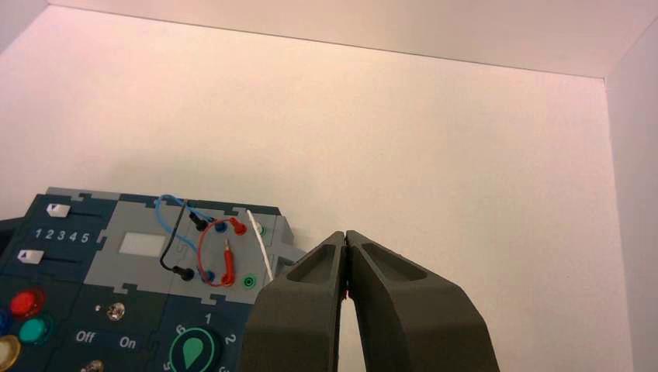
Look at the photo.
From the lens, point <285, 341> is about 6.9 centimeters away.
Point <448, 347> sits 6.9 centimeters from the camera.
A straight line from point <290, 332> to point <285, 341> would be 0.2 centimeters long.
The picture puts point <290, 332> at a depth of 6.9 centimeters.
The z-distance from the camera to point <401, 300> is 7.7 centimeters.
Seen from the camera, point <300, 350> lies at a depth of 6.9 centimeters.
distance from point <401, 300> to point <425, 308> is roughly 0.6 centimeters
